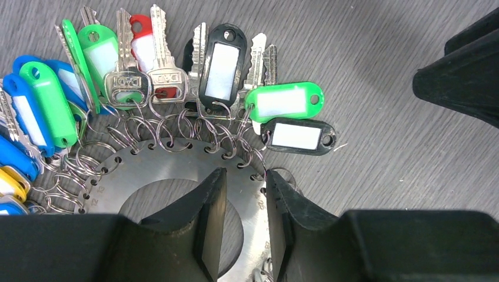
**If the gripper were directly over the blue tag seen at (16, 87) but should be over the green tag seen at (292, 100), which way should it shift to correct the error, left or right?**
right

**Is it untrue that the blue tag seen at (16, 87) is not left of the green tag seen at (292, 100)?**
yes

